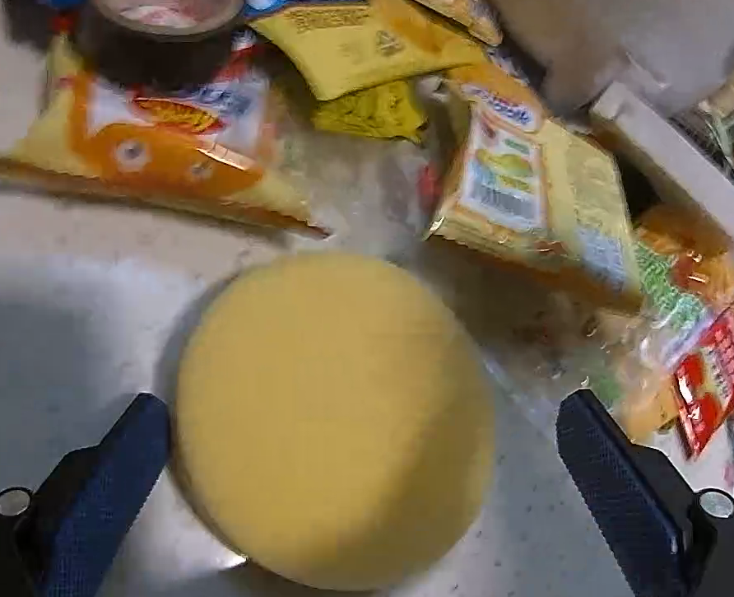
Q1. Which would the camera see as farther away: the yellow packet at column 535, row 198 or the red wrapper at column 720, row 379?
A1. the red wrapper

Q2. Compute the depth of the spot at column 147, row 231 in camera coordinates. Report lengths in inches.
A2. approx. 5.3 inches

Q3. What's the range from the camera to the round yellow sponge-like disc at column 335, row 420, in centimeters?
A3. approx. 12.2 centimeters

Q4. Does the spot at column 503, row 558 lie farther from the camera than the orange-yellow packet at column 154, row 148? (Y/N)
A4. Y

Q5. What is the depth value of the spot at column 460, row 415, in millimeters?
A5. approx. 136 millimeters

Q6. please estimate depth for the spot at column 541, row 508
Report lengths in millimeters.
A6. approx. 161 millimeters

